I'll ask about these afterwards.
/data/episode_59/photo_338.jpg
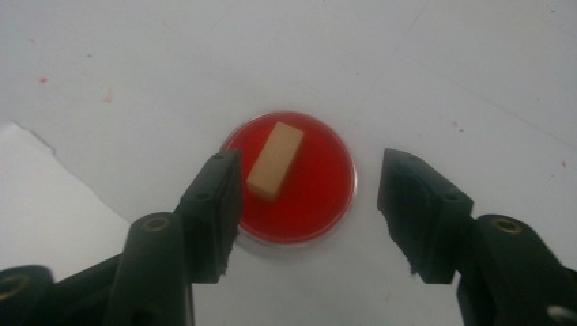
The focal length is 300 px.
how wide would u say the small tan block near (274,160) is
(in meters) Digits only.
0.015
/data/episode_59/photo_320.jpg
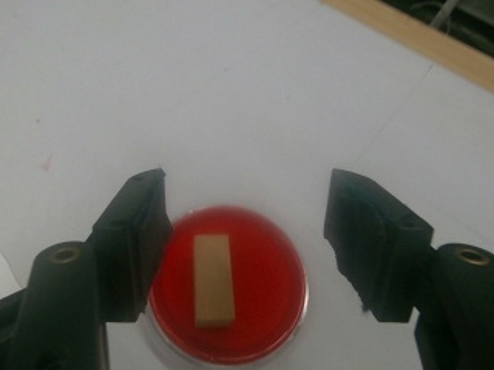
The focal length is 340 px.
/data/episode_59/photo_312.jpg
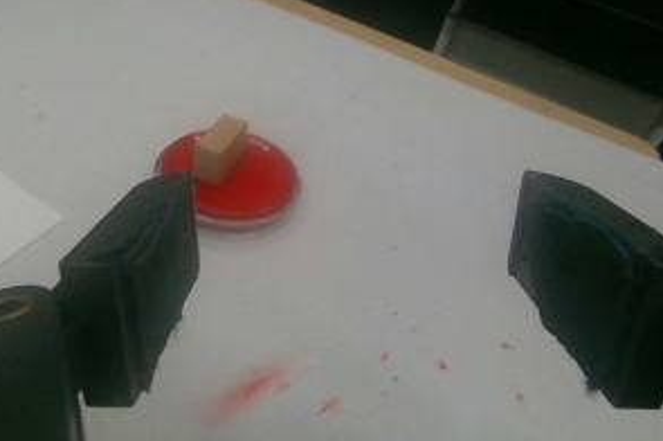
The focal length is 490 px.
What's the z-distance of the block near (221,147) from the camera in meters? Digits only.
0.245
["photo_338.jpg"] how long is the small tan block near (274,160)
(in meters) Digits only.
0.038
